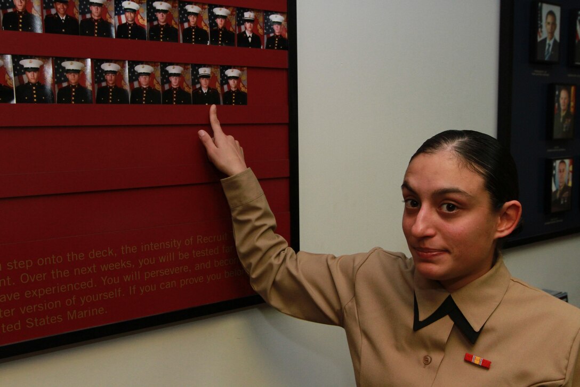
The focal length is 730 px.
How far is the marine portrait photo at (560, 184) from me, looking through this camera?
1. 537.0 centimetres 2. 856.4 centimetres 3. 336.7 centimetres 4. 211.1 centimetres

3

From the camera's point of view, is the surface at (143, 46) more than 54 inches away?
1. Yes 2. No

1

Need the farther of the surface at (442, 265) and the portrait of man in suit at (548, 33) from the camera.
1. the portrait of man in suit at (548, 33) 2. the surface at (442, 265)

1

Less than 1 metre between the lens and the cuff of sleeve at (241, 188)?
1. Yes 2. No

2

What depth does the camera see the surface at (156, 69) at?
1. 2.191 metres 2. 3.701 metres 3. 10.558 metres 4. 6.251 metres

1

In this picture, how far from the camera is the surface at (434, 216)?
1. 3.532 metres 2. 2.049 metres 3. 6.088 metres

2

